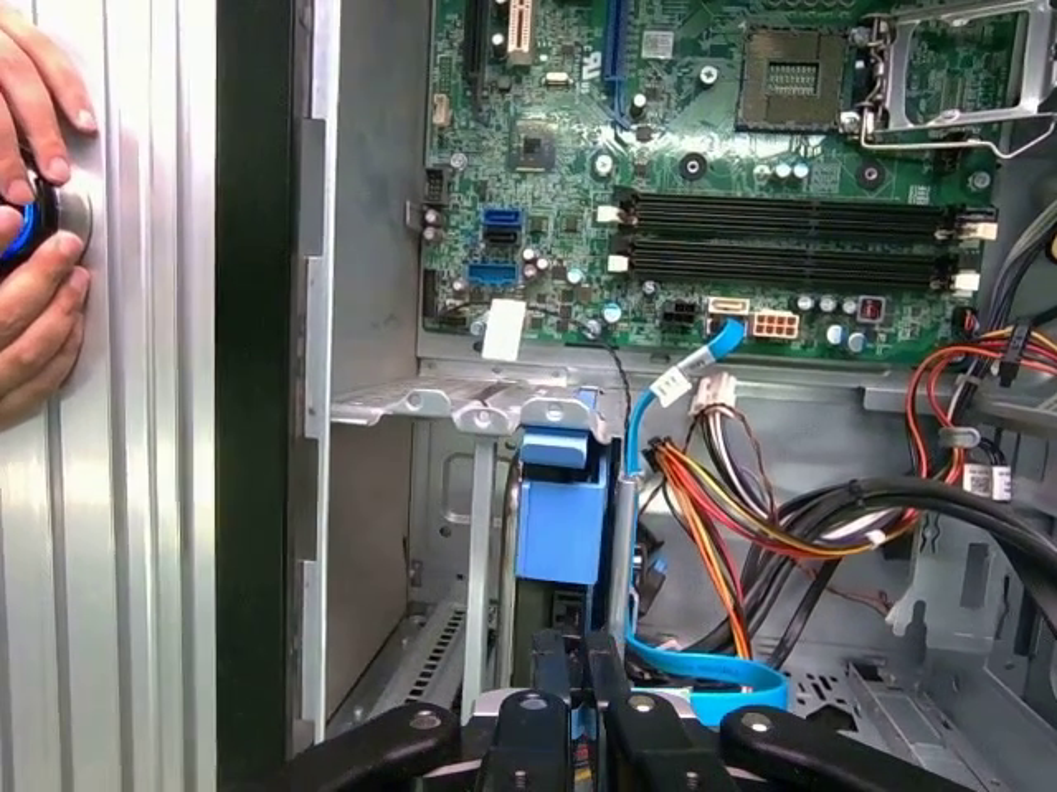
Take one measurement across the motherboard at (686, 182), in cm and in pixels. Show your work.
Physical span ≈ 23.9 cm
Opposite edges: (426, 182), (991, 182)
Span in the image = 991 - 426 = 565 px
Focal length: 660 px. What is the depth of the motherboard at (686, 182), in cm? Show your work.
Distance from the camera = focal length * physical span / span in the image = 660 * 23.9 / 565 = 27.9 cm
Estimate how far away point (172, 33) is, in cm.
32.3
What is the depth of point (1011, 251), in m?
0.273
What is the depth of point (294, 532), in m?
0.164
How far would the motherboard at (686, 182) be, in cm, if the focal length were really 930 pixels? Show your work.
Distance from the camera = focal length * physical span / span in the image = 930 * 23.9 / 565 = 39.3 cm
